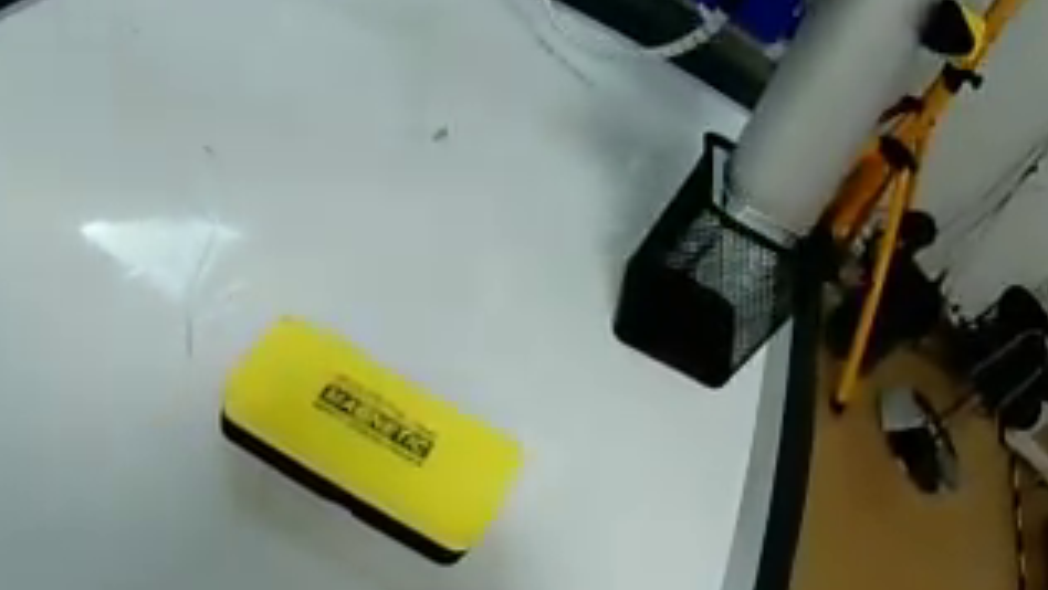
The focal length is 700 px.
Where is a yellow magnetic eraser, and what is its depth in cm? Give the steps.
Pixel: (316, 409)
Endpoints: (238, 364), (497, 513)
Size in pixels = √((497 − 238)² + (513 − 364)²) = 299 px
True size ≈ 11.1 cm
Distance = focal length × true size / size in pixels = 700 × 11.1 / 299 = 26.0 cm
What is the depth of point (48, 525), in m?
0.219
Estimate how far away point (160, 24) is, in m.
0.413
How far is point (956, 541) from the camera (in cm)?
153.9
